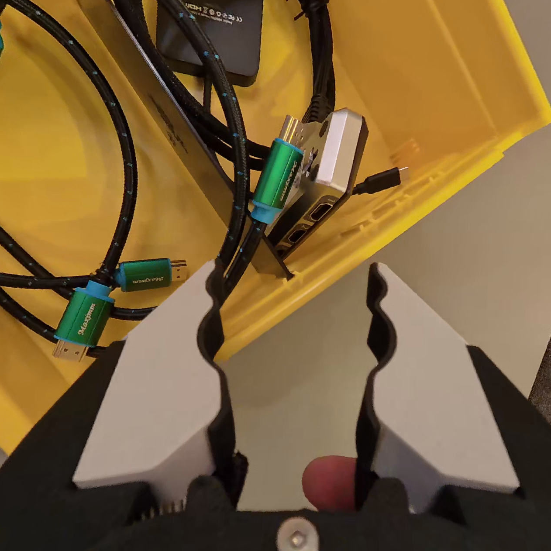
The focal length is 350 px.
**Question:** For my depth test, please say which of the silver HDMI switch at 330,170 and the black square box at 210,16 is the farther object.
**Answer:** the black square box

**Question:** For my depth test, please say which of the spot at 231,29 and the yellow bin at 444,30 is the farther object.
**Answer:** the spot at 231,29

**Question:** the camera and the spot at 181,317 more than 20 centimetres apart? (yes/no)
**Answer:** no

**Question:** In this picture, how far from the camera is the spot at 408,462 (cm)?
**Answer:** 6.2 centimetres

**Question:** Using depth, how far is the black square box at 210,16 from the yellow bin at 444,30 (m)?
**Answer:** 0.130 metres

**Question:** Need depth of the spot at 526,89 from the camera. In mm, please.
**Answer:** 169 millimetres

